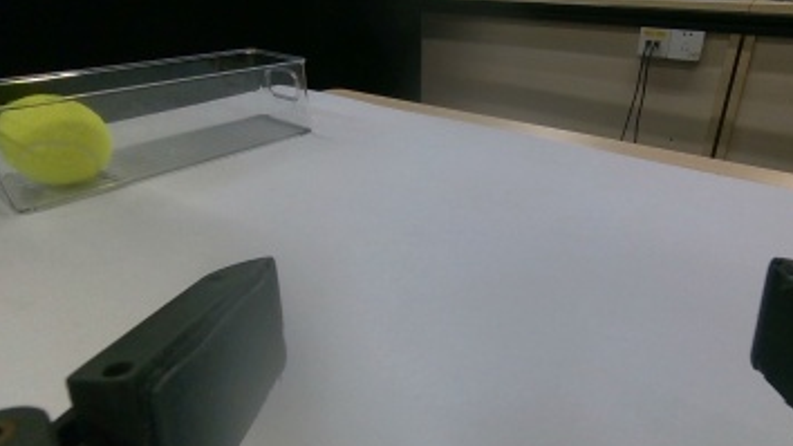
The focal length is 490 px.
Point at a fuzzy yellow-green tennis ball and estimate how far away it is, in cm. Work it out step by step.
Pixel: (54, 144)
Edge pixels: (54, 95), (54, 184)
Span in the image = 184 - 95 = 89 px
Actual span ≈ 6.3 cm
Distance = focal length × actual span / span in the image = 490 × 6.3 / 89 = 34.7 cm
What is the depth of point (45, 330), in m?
0.232
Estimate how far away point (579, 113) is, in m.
1.597
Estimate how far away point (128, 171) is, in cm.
38.4
